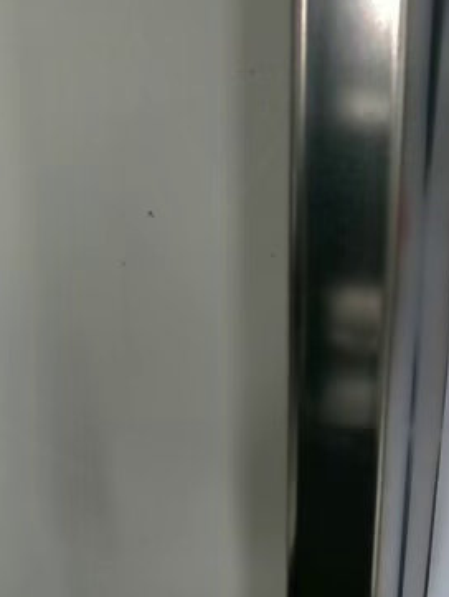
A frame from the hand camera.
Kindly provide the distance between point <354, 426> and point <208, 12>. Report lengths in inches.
approx 2.4 inches
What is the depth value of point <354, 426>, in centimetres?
About 7.4 centimetres from the camera.
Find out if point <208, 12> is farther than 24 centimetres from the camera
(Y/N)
N
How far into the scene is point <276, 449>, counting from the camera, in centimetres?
It's 10.9 centimetres away.
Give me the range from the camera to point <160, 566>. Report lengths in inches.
About 4.7 inches.
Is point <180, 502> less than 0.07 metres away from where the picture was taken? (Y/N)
N
